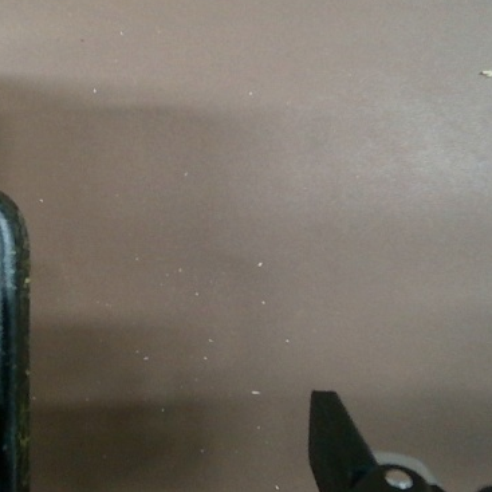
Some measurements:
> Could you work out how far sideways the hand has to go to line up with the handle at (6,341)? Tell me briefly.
38 millimetres to the left, roughly.
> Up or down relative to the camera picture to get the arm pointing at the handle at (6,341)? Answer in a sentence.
Shift up, then it points at the handle at (6,341).
